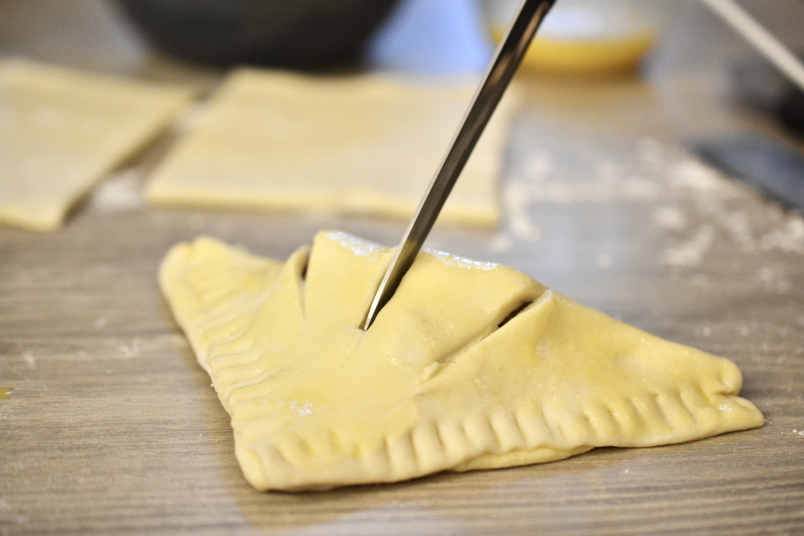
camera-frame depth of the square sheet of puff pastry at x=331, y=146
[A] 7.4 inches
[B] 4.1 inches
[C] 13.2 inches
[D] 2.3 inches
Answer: C
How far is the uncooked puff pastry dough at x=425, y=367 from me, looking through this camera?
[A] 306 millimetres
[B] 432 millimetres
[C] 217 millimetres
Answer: C
